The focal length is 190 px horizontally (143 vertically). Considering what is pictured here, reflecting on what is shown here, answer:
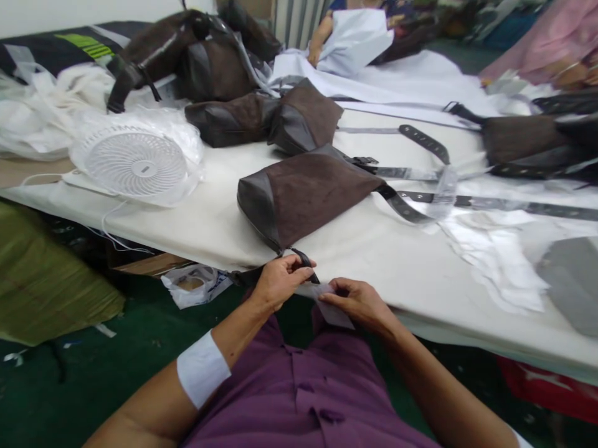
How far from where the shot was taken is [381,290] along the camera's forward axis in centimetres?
41.2

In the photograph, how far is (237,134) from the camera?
0.580 metres

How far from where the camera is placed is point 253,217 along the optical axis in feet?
1.157

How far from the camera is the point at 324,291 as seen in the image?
34.1 cm

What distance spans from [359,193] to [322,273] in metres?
0.240

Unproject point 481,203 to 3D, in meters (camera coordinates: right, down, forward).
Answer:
(0.456, -0.069, 0.588)

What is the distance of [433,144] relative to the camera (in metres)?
0.732

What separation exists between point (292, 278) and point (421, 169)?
55.4cm

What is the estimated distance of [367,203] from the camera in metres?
0.533

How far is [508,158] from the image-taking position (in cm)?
71.9

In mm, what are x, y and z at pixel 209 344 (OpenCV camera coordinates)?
(-113, 204, 227)

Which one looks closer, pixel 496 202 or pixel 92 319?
pixel 496 202

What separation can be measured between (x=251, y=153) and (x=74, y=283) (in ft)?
3.221

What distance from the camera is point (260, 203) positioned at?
1.160ft

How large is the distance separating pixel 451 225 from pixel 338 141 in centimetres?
47.7

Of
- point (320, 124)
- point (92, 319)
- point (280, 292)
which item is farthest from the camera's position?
point (92, 319)

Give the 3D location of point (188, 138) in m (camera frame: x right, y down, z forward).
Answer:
(-0.280, -0.290, 0.457)

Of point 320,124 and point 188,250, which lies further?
point 320,124

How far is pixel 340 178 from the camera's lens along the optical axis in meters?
0.416

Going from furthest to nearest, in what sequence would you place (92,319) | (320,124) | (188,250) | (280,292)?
(92,319) > (320,124) > (188,250) > (280,292)

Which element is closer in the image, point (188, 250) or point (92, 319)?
point (188, 250)

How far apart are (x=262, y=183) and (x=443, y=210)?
0.452 m

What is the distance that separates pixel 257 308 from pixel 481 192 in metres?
0.719
